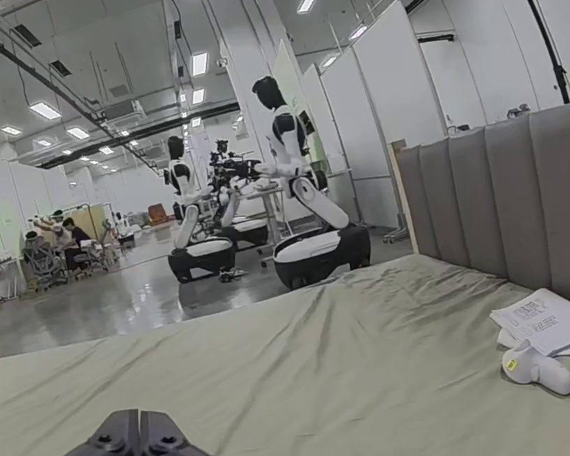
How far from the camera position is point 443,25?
913.0 centimetres

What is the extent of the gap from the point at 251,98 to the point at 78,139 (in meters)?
4.431

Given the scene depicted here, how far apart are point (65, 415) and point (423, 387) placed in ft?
2.217

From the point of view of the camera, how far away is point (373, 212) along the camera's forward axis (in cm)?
440.7

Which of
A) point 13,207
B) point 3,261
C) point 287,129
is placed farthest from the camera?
point 13,207

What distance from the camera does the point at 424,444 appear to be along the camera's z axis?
456mm

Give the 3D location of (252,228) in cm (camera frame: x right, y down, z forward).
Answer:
(-43.4, 0.4, 544.3)

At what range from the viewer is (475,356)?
630 mm

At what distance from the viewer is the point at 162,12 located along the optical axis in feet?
24.979

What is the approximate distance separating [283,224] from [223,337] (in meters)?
4.422

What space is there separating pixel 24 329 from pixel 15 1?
3.720 metres

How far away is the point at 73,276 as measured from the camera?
6802mm

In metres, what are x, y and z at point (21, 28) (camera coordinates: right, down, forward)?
(-4.926, -4.268, 6.125)

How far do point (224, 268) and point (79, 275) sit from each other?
417.4 cm

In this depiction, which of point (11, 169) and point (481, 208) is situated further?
point (11, 169)

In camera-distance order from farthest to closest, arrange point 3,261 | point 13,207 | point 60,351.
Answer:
1. point 13,207
2. point 3,261
3. point 60,351

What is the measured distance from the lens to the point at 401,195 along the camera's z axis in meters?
1.379

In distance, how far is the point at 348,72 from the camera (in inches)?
152.21

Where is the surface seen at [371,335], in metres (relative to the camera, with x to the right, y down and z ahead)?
(0.193, 0.218, 0.832)

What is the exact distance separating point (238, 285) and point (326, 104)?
2.415 m

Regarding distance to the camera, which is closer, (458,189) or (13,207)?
(458,189)

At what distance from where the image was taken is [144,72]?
28.379 ft

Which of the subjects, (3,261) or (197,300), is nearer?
(197,300)
